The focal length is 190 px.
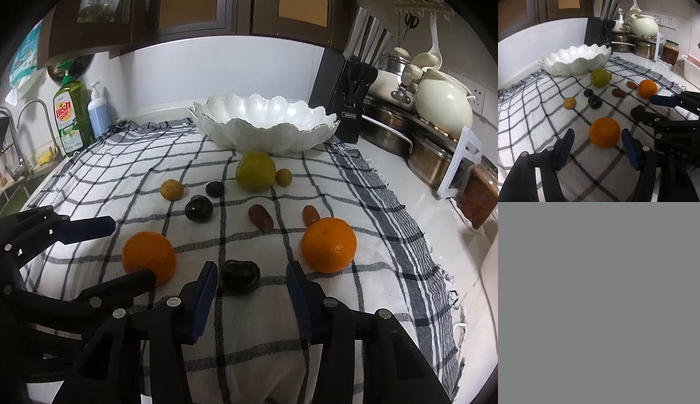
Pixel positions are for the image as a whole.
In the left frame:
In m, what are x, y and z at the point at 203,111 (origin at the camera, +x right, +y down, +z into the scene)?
(-0.100, -0.213, 0.350)

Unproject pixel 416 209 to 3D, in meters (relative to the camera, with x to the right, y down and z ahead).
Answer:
(0.266, -0.007, 0.226)

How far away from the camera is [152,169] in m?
0.270

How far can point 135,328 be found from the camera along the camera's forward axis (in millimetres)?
58

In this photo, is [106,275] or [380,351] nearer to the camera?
[380,351]

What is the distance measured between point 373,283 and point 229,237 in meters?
0.141

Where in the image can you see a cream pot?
(442,105)

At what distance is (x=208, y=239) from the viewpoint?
17.5cm

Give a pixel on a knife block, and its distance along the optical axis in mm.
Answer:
(345,92), 320 mm

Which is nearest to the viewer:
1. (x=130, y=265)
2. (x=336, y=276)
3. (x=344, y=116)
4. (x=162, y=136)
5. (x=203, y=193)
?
(x=130, y=265)

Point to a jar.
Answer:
(479, 199)

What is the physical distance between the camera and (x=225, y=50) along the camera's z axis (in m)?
0.363

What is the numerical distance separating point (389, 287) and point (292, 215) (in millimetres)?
126

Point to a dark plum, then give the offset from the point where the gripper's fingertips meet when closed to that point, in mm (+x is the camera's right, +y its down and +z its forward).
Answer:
(239, 274), offset (-9, 5, -2)

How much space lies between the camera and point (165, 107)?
44.1 centimetres

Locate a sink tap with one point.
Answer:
(45,110)

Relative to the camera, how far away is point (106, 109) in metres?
0.368

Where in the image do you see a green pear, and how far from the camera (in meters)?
[255,170], 0.205 meters

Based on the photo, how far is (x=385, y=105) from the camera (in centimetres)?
33.5

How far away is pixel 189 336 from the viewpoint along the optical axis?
6.1 centimetres

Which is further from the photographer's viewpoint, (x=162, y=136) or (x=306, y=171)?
(x=162, y=136)

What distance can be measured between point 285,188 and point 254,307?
154 mm

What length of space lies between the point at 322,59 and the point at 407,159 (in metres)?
0.344
